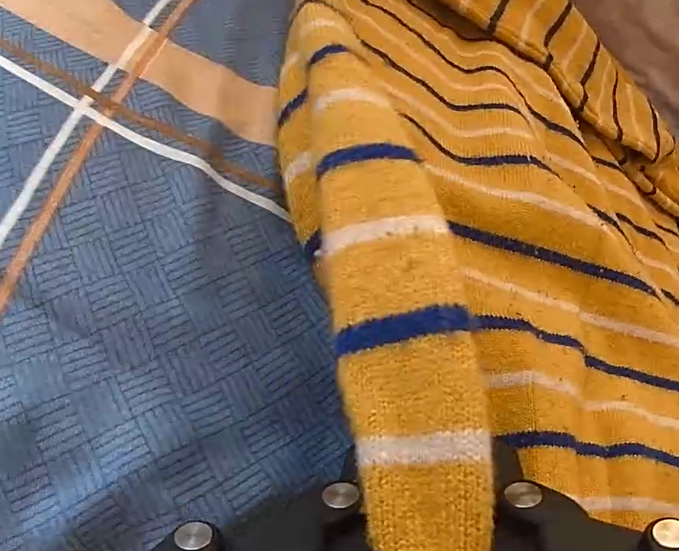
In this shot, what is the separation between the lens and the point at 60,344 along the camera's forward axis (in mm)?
94

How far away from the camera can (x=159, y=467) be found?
0.308 ft

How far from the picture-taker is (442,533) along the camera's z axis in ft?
0.235

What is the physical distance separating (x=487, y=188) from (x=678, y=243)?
251mm

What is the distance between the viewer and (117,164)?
0.120 meters

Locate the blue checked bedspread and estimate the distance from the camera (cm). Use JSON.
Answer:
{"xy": [44, 218], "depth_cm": 10.3}

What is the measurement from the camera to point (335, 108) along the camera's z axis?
0.381 ft

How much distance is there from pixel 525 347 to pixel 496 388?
1.8 centimetres

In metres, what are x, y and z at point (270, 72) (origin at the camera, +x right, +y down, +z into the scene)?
(-0.028, -0.075, 0.166)

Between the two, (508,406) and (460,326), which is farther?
(508,406)

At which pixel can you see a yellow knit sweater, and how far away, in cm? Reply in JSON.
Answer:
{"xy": [512, 235], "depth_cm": 16.7}

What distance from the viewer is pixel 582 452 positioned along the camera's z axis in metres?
0.126

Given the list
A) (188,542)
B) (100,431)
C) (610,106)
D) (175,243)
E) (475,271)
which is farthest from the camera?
(610,106)

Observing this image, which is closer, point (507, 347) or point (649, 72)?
point (507, 347)

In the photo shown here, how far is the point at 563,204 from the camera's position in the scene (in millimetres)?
171

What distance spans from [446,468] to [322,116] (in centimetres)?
8.7

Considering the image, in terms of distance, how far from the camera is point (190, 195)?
128 millimetres

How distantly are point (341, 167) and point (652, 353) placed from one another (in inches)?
5.95

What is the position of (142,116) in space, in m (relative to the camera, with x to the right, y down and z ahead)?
(-0.061, -0.047, 0.130)
